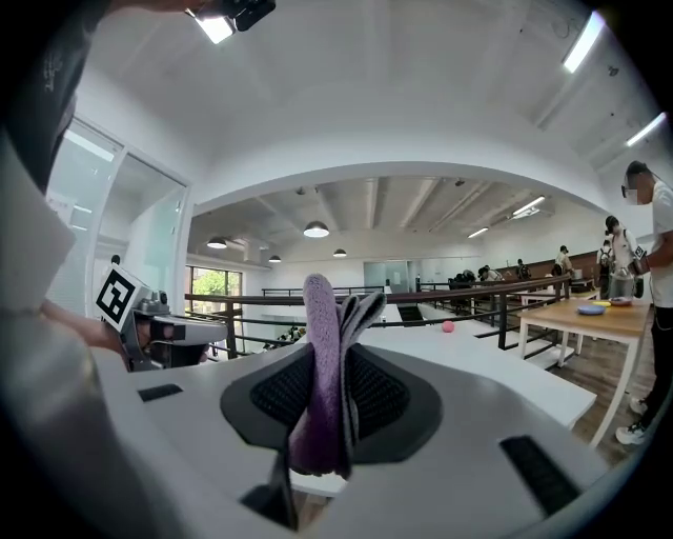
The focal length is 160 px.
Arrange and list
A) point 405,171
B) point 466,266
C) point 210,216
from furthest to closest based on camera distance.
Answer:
1. point 466,266
2. point 210,216
3. point 405,171

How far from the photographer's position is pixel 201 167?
5.551 ft

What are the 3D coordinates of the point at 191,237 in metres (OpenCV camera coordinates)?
(-4.564, -0.937, 3.960)

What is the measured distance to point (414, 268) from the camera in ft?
21.039

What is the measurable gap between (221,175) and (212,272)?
496.0 centimetres

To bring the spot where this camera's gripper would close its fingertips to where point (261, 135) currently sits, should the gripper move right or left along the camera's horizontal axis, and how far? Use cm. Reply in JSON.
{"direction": "left", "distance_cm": 102.4}

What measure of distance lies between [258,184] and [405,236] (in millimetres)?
6158

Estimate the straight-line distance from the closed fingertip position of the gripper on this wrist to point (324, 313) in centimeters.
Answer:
2.1

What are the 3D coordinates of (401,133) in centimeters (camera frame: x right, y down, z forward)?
(71.6, -147.9, 137.7)

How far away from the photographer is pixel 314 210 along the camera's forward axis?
517.7 cm

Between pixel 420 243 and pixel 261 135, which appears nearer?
pixel 261 135

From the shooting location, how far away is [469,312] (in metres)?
3.565

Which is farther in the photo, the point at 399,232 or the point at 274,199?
the point at 399,232

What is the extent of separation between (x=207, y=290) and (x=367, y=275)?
6390 millimetres

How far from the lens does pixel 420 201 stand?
4.612 m

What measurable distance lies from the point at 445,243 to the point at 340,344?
7692mm

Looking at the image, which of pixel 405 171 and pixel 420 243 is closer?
pixel 405 171

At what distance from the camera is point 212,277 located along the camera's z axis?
17.211ft

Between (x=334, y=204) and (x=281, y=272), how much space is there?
388.3cm

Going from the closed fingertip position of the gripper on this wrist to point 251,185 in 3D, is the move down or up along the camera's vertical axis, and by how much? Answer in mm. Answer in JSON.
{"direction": "up", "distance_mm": 989}

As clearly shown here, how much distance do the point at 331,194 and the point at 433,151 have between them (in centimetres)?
354.5

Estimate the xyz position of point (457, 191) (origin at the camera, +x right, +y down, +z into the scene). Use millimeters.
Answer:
(3621, -2263, 3790)

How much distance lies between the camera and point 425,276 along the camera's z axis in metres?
6.060

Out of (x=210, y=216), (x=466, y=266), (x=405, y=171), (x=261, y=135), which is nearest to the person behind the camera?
(x=405, y=171)

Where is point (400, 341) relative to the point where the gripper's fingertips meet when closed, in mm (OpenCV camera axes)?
(369, 371, 713)

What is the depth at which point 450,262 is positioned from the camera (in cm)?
589.0

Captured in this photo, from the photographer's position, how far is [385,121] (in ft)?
4.668
